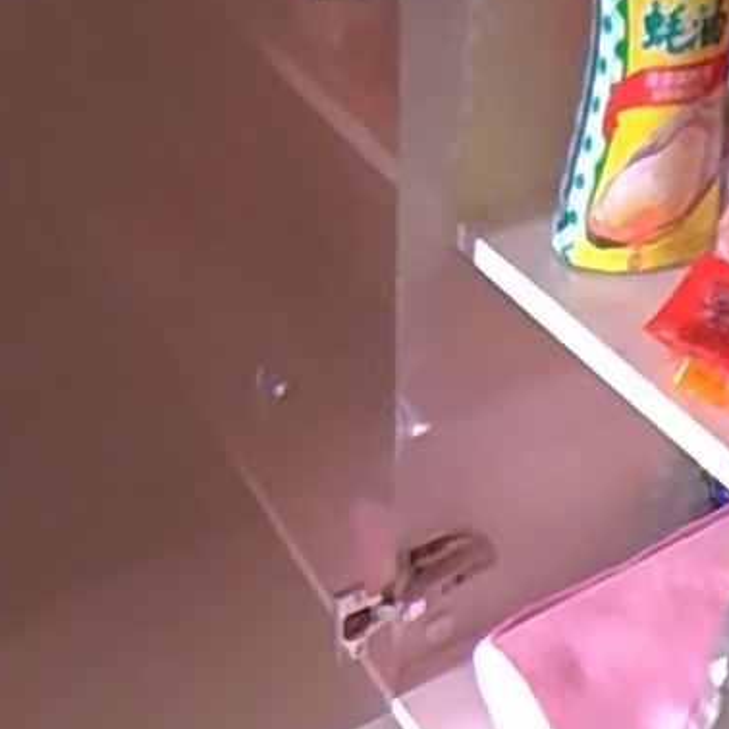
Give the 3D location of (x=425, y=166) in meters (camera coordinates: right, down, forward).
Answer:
(0.036, -0.118, 0.761)

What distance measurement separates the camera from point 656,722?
2.513ft

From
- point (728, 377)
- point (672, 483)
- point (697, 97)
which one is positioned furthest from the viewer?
point (672, 483)

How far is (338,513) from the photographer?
102.3 centimetres

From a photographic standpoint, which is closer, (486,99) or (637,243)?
(637,243)

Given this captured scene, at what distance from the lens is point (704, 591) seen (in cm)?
82.2

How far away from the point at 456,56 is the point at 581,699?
0.38 metres

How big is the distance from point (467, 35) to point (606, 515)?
18.00 inches

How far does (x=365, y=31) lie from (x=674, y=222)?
29.9cm

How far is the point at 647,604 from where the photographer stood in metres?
0.82

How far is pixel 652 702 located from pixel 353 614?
191 mm

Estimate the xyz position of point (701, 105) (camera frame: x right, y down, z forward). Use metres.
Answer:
(0.157, -0.121, 0.586)

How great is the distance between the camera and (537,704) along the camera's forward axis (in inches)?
29.97

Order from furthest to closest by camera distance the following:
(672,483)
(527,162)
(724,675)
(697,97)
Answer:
1. (672,483)
2. (527,162)
3. (724,675)
4. (697,97)

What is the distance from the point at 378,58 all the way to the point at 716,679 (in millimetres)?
447

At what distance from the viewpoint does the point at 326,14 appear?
0.81 m

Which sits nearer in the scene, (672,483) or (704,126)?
(704,126)

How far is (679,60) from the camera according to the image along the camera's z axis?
22.35 inches

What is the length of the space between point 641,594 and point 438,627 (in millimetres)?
140

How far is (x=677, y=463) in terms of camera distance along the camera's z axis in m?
0.95

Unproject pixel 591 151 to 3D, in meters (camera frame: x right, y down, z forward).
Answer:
(0.107, -0.101, 0.595)

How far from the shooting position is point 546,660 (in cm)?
77.7
